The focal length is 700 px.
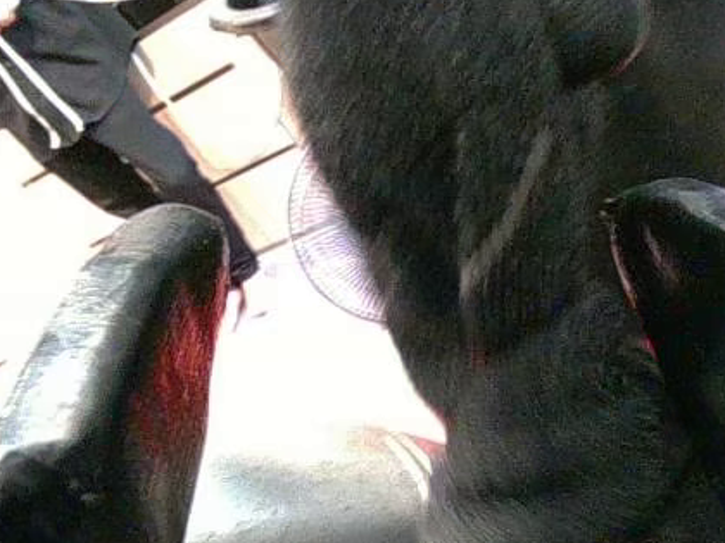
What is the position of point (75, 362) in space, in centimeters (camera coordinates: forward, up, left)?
(6.1, -0.8, 2.5)

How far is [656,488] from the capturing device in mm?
81

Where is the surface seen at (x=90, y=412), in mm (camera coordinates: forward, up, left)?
(59, -12, 22)

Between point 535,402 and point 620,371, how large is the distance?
0.036 feet

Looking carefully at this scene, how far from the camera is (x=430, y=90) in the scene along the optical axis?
76 millimetres

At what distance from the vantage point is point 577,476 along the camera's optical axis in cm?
8.4

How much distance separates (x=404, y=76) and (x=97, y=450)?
0.048 m

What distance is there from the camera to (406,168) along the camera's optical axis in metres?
0.079

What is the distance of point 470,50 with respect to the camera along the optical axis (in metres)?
0.075

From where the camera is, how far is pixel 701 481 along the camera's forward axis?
3.13 inches

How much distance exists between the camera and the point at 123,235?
77mm

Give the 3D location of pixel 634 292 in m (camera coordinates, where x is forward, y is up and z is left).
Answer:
(0.085, -0.003, -0.034)

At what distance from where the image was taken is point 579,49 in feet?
0.251

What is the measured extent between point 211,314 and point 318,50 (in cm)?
3.4

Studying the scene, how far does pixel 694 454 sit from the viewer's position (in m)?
0.080
